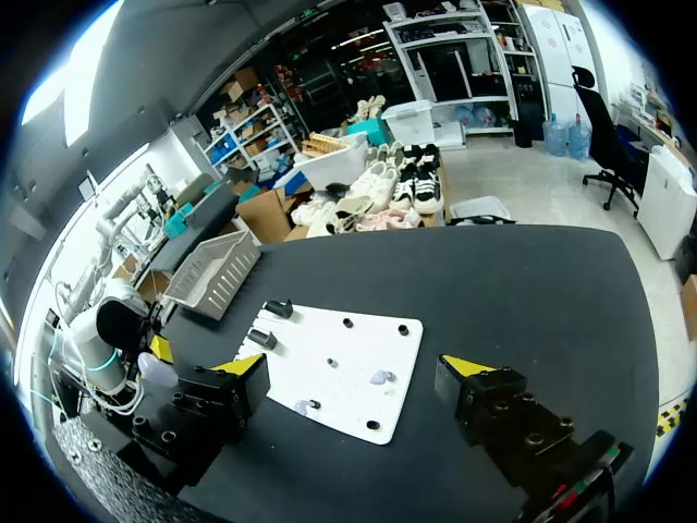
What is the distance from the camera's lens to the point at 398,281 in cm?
34.4

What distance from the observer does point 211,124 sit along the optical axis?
3.467 m

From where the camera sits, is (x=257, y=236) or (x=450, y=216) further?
(x=257, y=236)

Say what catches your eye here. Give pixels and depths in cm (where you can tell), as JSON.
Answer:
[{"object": "case", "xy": [155, 368]}, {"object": "board", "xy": [338, 360], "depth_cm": 28.6}]

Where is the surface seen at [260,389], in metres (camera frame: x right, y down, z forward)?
(-0.043, 0.053, 0.090)

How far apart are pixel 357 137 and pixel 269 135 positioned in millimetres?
2996

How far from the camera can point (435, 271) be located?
0.327 meters

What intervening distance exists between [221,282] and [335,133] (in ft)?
5.341

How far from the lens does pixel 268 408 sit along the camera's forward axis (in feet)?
0.916

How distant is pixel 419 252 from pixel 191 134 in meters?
5.558

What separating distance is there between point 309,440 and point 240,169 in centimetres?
465.6

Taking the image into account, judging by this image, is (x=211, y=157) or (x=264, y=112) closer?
(x=264, y=112)

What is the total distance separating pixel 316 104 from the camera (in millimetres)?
3045

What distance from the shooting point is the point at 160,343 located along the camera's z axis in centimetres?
19.8

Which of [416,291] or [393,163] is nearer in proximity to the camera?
[416,291]

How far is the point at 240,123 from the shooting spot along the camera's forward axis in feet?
9.543

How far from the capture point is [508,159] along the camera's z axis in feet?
5.805

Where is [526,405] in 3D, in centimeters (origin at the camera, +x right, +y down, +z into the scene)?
(5.3, 4.1, 4.7)
